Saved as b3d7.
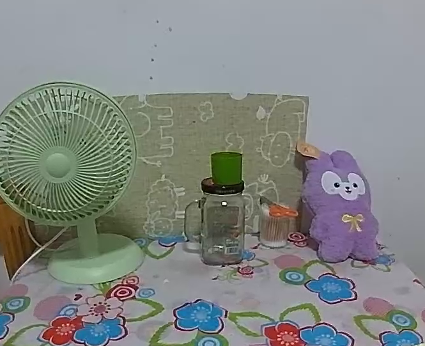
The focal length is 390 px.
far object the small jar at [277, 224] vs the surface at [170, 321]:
The small jar at [277, 224].
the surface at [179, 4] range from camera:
69.4 cm.
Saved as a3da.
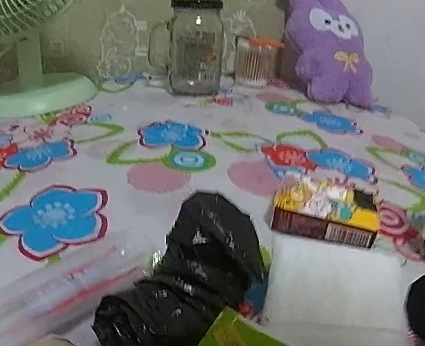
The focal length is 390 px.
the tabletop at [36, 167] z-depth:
34.0 cm.
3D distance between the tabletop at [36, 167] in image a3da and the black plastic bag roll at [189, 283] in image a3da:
23.0 cm.
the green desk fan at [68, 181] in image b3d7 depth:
51.5 cm.
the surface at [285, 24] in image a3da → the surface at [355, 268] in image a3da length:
59.2 cm.
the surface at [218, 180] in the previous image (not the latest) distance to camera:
64.6 cm.
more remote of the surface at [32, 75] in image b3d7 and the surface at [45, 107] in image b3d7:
The surface at [32, 75] in image b3d7.
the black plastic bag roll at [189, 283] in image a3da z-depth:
17.8 cm.
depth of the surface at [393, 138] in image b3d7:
79.5 cm.
